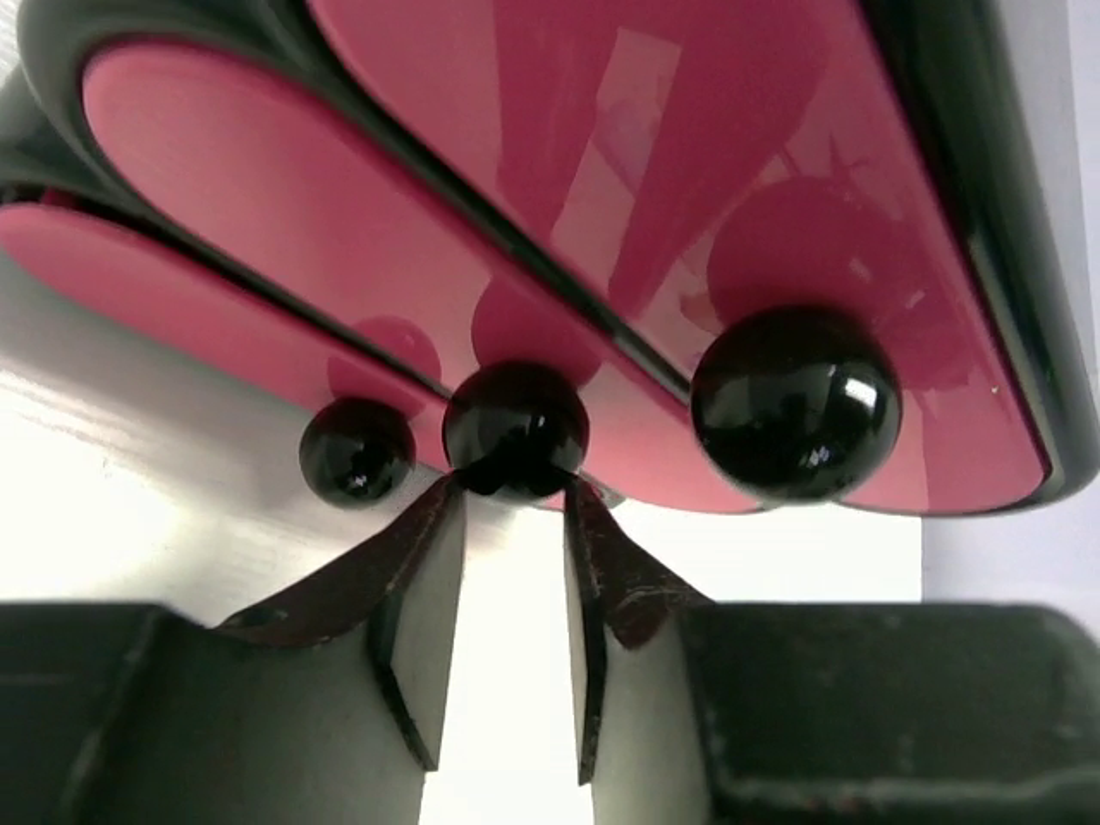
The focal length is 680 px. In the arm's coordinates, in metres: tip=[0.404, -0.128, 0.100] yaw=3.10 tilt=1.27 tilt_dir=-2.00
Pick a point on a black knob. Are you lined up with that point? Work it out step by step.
Black knob: pixel (796, 399)
Where the gripper would land, going straight down: (512, 494)
Gap right in the picture ≈ -0.018 m, ignoring height (the point only appears right of the landing spot because of the viewpoint)
Gap up in the picture ≈ 0.007 m
Picture right, in the arm's axes = (cos(yaw), sin(yaw)) = (cos(3.10), sin(3.10)) = (-0.999, 0.042)
Picture up, in the arm's axes = (-sin(yaw), cos(yaw)) = (-0.042, -0.999)
Move = gap right × picture right + gap up × picture up = -0.018 × (-0.999, 0.042) + 0.007 × (-0.042, -0.999) = (0.018, -0.008) m
New position = tip + move = (0.404, -0.128) + (0.018, -0.008) = (0.422, -0.136) m
Distance to move = √(0.018² + (-0.008)²) = 0.01970 m
Lined up (within 0.02 m)? 0.01970 < 0.02, so yes
